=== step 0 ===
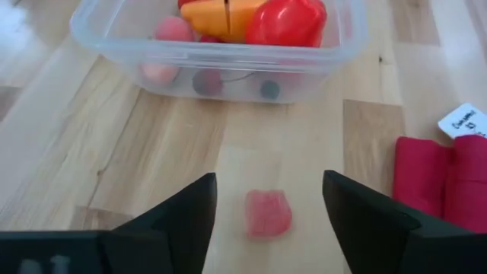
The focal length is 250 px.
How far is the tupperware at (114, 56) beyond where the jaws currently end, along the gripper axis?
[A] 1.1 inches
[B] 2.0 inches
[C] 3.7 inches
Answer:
[B]
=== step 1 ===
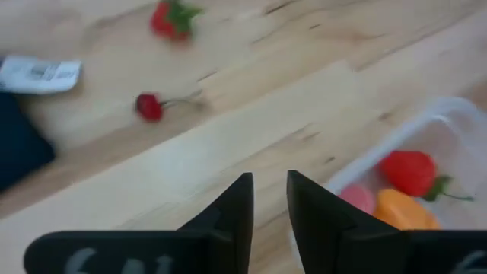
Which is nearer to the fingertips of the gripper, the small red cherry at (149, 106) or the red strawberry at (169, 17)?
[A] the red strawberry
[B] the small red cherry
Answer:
[B]
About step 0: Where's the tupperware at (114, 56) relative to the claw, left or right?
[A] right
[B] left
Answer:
[B]
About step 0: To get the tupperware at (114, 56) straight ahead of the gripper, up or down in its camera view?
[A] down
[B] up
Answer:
[B]
